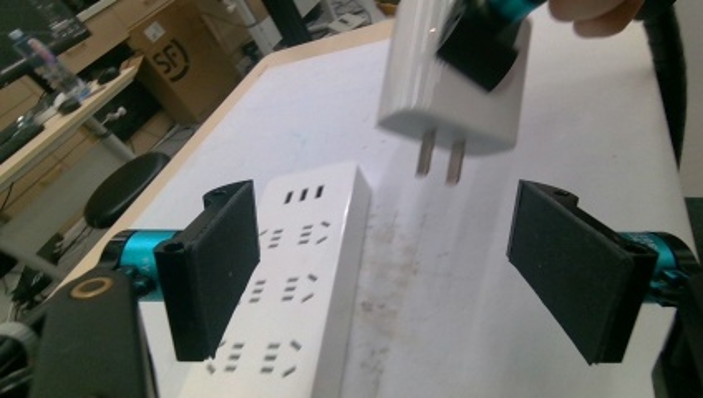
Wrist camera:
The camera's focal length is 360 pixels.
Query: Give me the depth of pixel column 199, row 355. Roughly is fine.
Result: approximately 75mm
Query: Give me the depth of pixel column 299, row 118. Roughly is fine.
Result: approximately 440mm
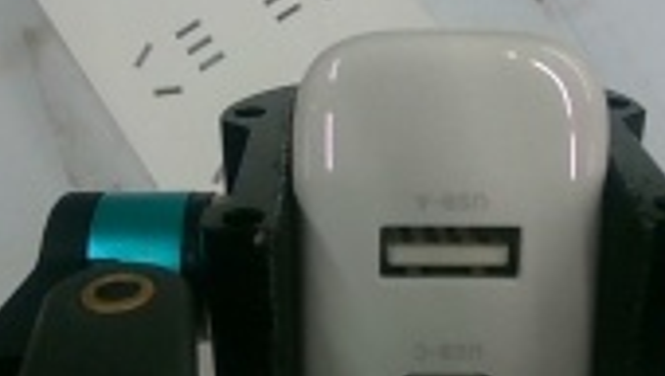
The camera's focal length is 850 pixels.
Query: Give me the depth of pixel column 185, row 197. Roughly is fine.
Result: approximately 98mm
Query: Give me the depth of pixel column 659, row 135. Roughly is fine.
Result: approximately 243mm
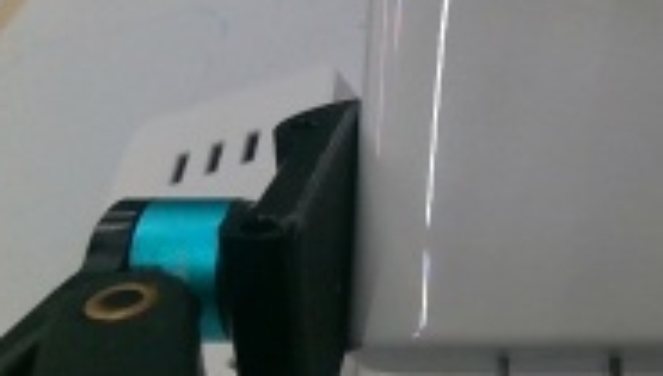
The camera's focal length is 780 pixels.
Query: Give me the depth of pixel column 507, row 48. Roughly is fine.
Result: approximately 88mm
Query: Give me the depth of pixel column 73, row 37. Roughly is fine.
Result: approximately 452mm
